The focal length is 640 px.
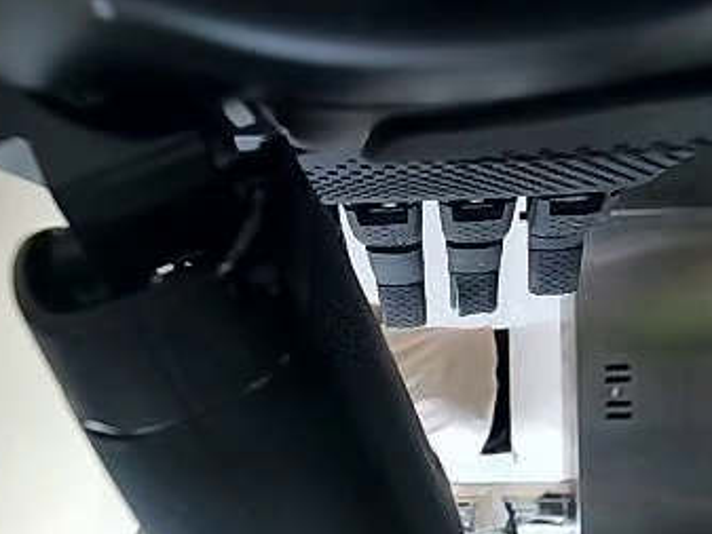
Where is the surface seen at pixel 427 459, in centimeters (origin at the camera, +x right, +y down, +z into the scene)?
(0.9, 2.4, 7.6)

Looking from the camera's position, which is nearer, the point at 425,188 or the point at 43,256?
the point at 43,256

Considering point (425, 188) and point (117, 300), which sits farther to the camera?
point (425, 188)

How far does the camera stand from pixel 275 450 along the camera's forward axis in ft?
0.205

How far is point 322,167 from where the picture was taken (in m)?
0.071

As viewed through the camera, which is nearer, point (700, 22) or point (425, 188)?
point (700, 22)

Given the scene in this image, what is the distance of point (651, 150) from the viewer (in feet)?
0.216

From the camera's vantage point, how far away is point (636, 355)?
0.460m

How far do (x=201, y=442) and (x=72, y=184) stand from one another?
0.026m

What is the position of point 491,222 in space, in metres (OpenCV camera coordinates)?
(0.029, -0.009, 0.135)

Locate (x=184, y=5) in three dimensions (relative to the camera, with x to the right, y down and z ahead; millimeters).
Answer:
(-12, -18, 47)

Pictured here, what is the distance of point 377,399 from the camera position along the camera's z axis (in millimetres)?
68

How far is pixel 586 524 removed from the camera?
45.3 centimetres

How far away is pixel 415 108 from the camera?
5.8 cm

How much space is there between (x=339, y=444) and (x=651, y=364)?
0.455 m

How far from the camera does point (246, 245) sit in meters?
0.059

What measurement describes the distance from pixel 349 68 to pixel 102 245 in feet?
0.089

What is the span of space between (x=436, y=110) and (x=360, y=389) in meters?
0.029

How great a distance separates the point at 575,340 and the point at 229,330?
1.483 feet

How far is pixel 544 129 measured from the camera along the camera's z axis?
0.202ft
